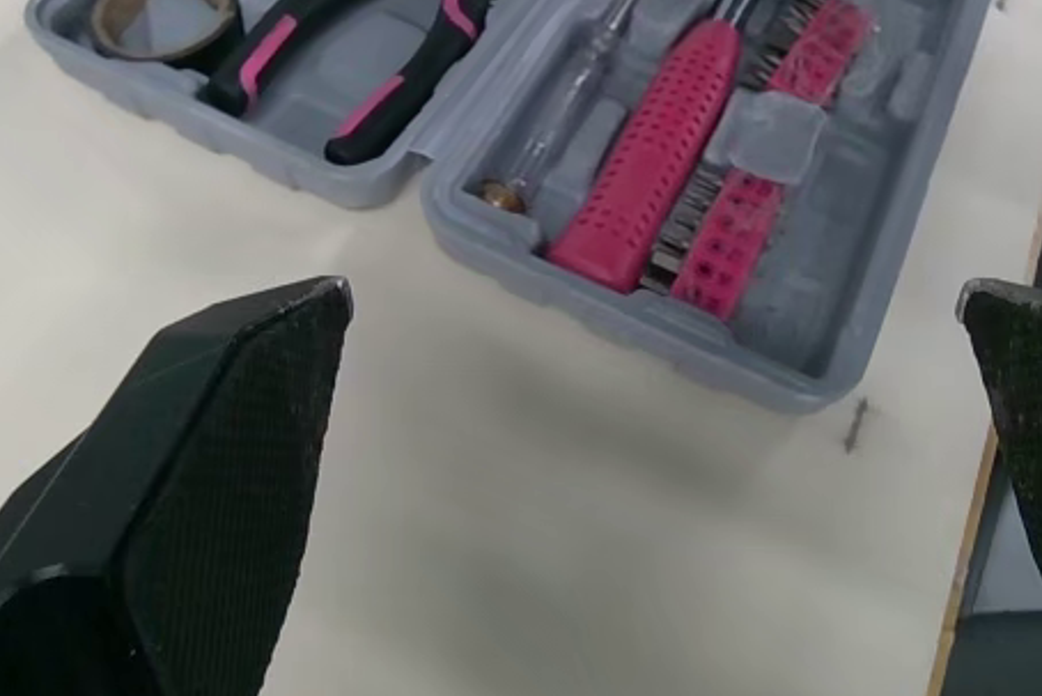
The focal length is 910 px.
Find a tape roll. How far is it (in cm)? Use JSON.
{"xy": [173, 14], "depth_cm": 26.2}
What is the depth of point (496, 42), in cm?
26.0
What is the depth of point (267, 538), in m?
0.077
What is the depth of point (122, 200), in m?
0.235
